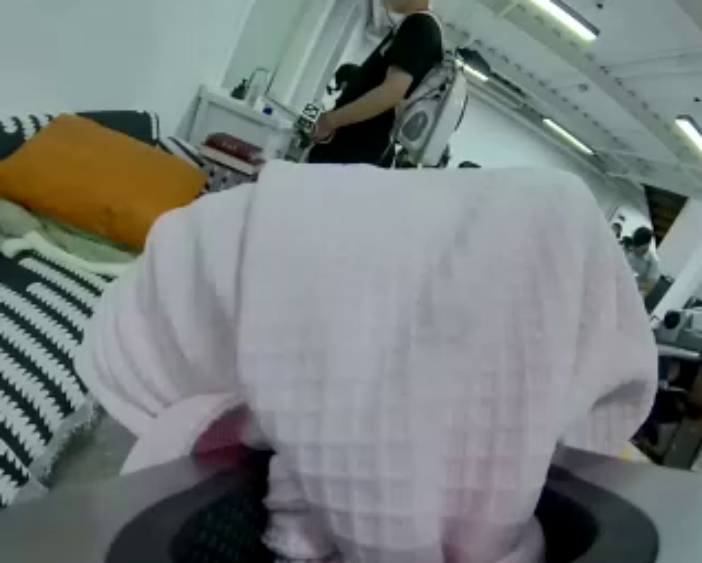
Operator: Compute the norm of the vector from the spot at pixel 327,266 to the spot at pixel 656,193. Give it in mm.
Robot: 6004
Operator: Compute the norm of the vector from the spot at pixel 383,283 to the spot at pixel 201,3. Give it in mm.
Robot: 1858
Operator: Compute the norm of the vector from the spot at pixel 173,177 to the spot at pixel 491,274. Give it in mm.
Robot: 1027
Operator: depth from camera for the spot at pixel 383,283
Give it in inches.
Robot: 3.4
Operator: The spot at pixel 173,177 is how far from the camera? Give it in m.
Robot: 0.893
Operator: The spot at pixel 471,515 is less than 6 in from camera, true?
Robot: yep
